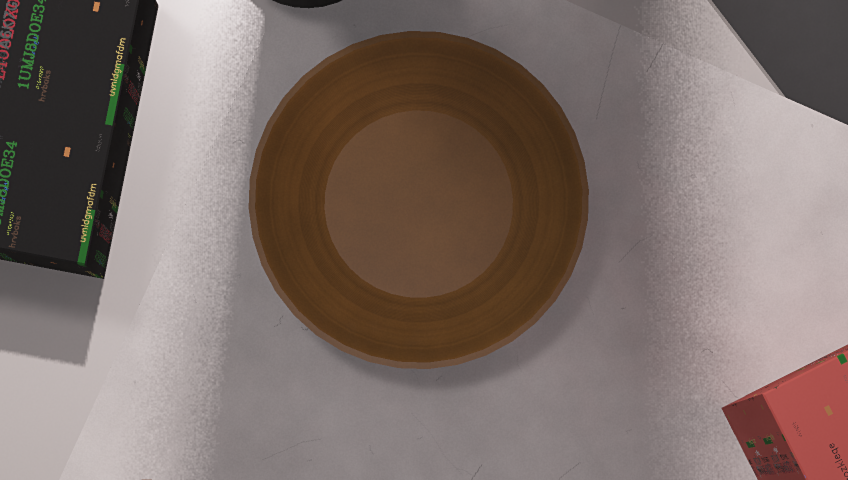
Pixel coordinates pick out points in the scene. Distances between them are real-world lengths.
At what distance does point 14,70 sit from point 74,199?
0.064 m

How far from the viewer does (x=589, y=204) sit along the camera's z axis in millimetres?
1311

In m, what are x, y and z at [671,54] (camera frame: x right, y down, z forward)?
(0.117, -0.088, 1.318)

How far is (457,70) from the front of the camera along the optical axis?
1.301 meters

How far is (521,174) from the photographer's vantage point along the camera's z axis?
130.5 cm

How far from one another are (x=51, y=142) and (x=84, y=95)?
26 millimetres

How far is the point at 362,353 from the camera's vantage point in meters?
1.280

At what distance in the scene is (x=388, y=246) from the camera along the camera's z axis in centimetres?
130.5

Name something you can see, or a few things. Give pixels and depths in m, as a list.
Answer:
- plate (418, 200): 1.307 m

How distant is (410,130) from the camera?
1310 millimetres

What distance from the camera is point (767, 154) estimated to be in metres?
1.314

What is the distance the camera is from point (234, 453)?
1.299 meters

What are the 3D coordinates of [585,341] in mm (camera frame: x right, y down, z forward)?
(76, 48, 1305)

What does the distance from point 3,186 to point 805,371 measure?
14.28 inches

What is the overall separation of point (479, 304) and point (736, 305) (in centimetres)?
12.1
